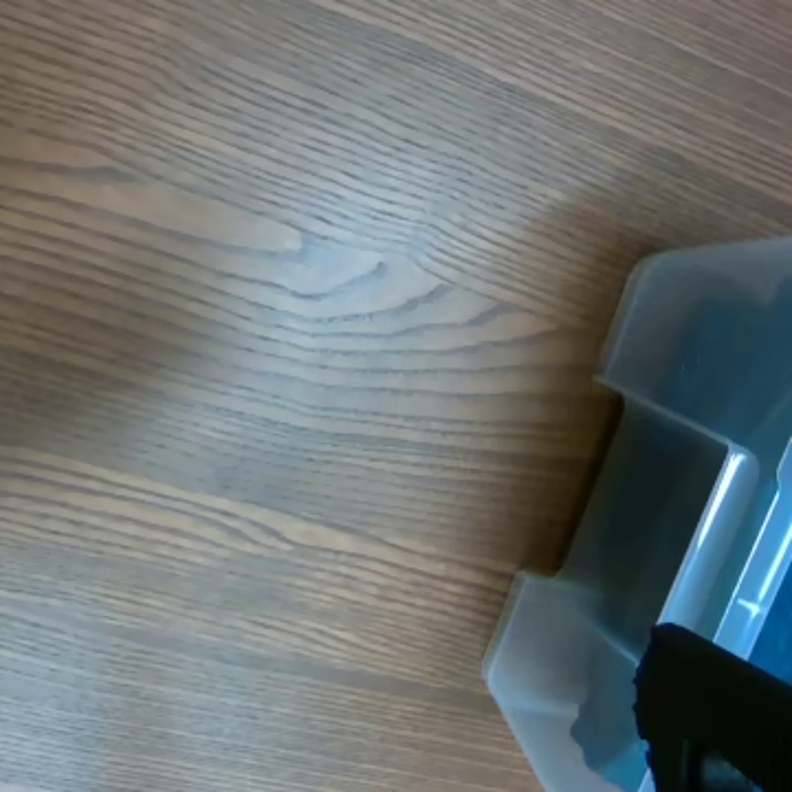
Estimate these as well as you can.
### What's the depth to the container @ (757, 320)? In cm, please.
25.5 centimeters

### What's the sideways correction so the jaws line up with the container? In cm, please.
right: 16.8 centimeters

